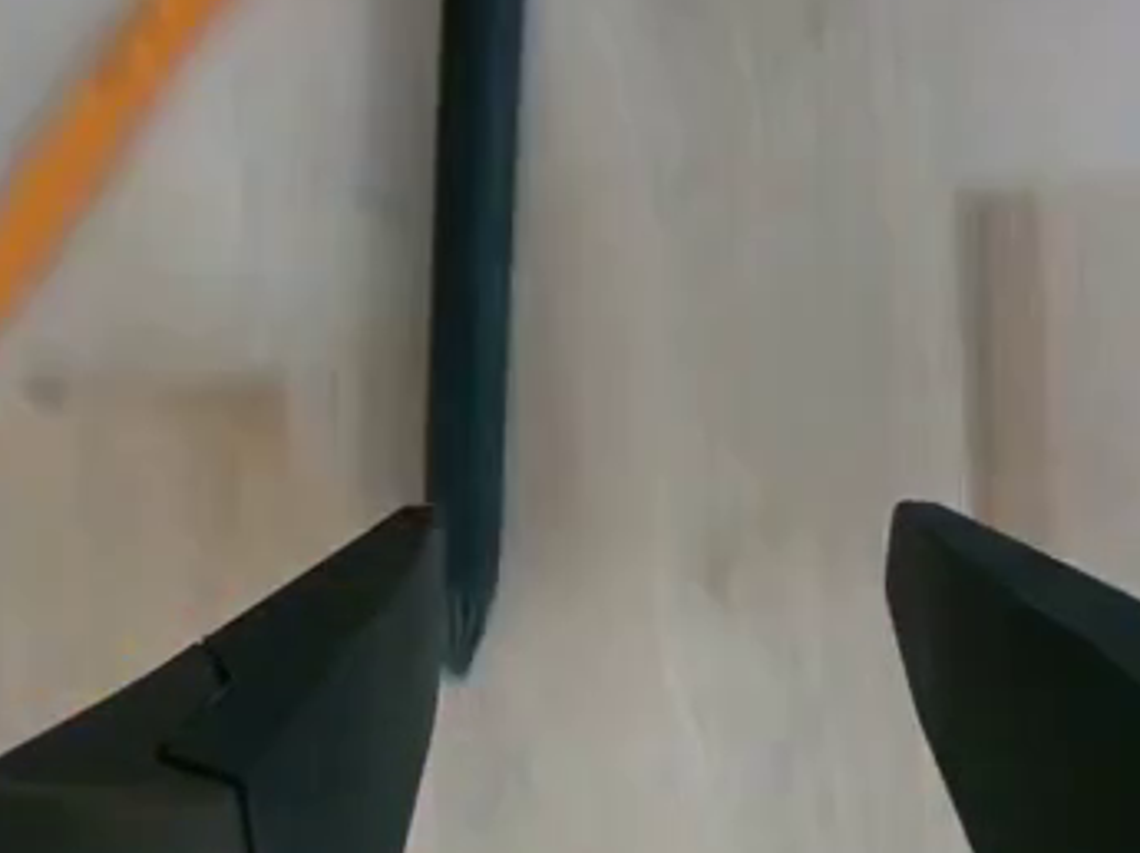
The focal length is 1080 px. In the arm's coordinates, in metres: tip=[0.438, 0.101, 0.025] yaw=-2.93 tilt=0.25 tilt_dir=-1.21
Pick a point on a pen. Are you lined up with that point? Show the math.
Pen: pixel (484, 183)
Spot straight below the gripper: (677, 492)
Gap right in the picture ≈ -0.024 m
Gap up in the picture ≈ 0.040 m
Picture right, in the arm's axes = (cos(yaw), sin(yaw)) = (cos(-2.93), sin(-2.93)) = (-0.978, -0.210)
Picture up, in the arm's axes = (-sin(yaw), cos(yaw)) = (0.210, -0.978)
Move = gap right · picture right + gap up · picture up = -0.024 · (-0.978, -0.210) + 0.040 · (0.210, -0.978) = (0.032, -0.034) m
Target = tip + move = (0.438, 0.101) + (0.032, -0.034) = (0.470, 0.067) m
Length of the move = √(0.032² + (-0.034)²) = 0.047 m
Lined up (within 0.02 m)? 0.047 ≥ 0.02, so no
